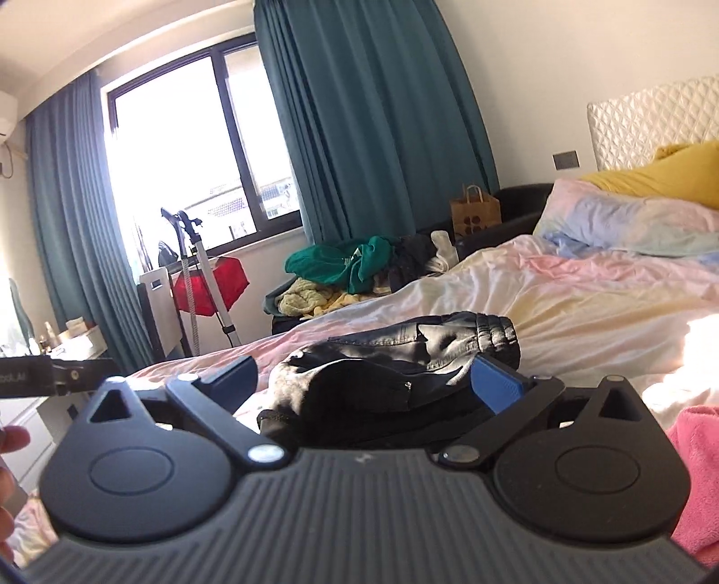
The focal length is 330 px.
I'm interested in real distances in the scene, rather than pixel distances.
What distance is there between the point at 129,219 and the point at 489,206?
224.2cm

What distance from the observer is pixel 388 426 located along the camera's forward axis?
0.367m

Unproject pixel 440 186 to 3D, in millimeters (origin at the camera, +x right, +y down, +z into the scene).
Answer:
(463, -591, 2028)

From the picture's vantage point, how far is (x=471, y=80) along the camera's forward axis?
1.884 meters

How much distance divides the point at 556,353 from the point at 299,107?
1840mm

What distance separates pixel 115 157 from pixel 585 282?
8.431 feet

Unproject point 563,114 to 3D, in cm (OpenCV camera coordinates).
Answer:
(96.4, -81.2, 129.0)

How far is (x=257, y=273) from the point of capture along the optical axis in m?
1.962

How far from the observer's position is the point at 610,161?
1.042 meters

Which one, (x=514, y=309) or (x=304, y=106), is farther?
(x=304, y=106)

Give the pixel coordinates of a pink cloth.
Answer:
(696,462)

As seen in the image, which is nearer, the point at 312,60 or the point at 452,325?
the point at 452,325

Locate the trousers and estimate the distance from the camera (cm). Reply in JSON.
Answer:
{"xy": [404, 355], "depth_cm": 44.3}

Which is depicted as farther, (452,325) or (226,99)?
(226,99)

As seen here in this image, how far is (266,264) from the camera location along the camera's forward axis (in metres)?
1.971

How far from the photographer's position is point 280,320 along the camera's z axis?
5.583 ft

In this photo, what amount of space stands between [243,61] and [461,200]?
1742 mm

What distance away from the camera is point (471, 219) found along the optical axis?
182.1cm

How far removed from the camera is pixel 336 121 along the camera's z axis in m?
1.822
